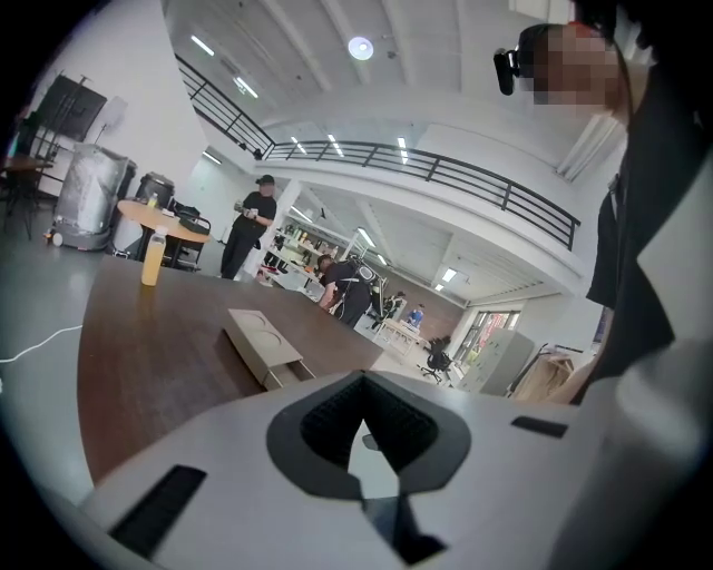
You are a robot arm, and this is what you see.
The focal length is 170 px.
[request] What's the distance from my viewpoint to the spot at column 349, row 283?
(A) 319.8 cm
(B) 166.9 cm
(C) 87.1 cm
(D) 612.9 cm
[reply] (B)
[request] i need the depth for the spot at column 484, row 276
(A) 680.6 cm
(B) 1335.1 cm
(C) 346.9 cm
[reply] (C)
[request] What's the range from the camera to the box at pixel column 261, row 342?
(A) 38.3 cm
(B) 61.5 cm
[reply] (A)
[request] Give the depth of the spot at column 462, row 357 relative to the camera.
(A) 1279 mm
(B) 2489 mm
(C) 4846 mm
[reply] (C)
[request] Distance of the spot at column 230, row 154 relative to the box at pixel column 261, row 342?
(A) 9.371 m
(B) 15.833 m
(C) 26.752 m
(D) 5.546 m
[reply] (D)
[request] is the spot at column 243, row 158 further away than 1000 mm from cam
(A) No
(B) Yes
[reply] (B)
